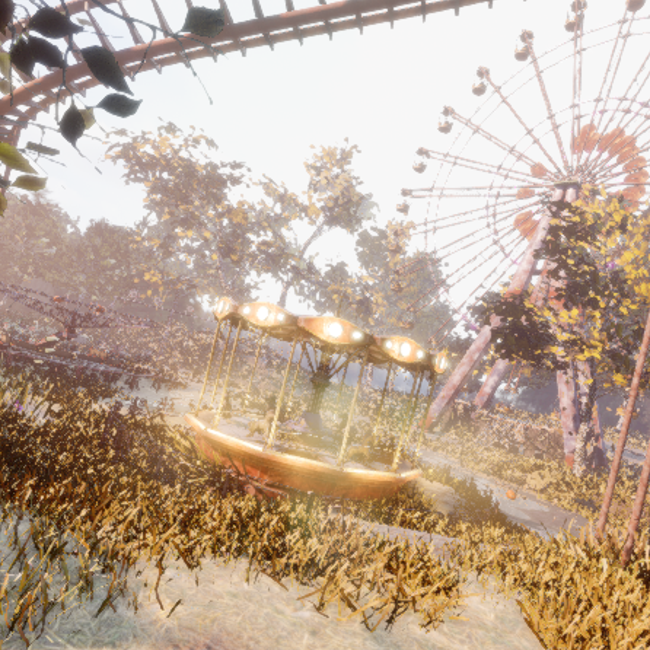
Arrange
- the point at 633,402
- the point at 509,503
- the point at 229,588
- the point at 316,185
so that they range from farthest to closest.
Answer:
1. the point at 316,185
2. the point at 509,503
3. the point at 633,402
4. the point at 229,588

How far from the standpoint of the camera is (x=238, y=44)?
587 inches

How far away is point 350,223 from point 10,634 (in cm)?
6737

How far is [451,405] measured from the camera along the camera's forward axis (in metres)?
48.8

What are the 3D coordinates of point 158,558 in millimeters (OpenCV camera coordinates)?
(-1889, 2683, 5112)

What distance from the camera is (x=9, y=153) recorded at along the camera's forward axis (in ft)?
10.0

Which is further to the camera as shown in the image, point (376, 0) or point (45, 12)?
point (376, 0)

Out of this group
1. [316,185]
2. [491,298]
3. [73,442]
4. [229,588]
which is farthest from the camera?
[316,185]

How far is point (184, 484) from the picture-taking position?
40.5 feet

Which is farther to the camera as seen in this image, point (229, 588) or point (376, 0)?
point (376, 0)

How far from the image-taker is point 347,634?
439 cm

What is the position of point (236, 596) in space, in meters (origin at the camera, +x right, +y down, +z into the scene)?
(-0.92, 2.87, 4.65)

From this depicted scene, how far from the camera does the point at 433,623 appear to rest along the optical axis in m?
4.85

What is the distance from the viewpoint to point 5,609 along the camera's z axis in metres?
3.67

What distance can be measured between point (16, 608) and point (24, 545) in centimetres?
110

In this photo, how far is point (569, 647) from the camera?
4711 millimetres

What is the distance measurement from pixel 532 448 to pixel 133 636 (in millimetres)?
44856

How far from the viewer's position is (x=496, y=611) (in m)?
5.70

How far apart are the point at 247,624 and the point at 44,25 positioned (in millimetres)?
4655

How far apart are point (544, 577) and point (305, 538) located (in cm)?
374

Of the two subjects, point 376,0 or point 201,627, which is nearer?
point 201,627

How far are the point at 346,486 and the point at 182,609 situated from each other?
855cm

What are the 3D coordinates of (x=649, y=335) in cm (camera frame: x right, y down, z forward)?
(790, 33, 1111)
